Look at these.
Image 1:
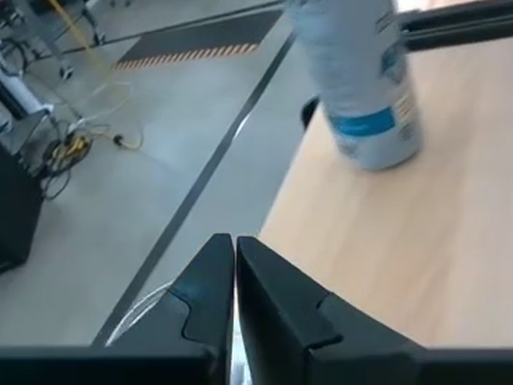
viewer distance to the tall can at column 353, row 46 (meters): 0.25
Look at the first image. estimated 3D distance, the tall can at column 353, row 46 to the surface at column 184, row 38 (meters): 3.31
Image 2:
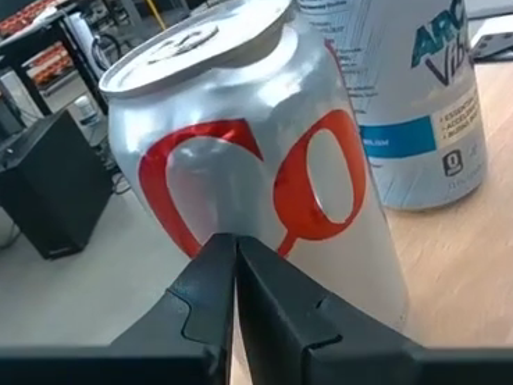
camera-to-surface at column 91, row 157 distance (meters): 2.43
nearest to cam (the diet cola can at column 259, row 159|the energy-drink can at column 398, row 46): diet cola can
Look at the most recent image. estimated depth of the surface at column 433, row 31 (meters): 0.16
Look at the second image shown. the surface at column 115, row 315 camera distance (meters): 1.73
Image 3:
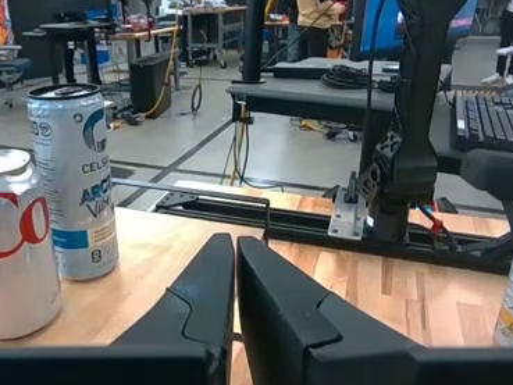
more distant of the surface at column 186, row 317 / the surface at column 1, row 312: surface at column 1, row 312
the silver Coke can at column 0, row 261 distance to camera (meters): 0.26
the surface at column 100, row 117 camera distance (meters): 0.33
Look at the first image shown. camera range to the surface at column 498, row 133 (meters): 0.30
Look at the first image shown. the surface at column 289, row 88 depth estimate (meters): 2.32
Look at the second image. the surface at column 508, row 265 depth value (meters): 0.18
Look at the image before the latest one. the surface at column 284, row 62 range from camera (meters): 0.11
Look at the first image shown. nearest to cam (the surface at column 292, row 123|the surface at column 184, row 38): surface at column 292, row 123
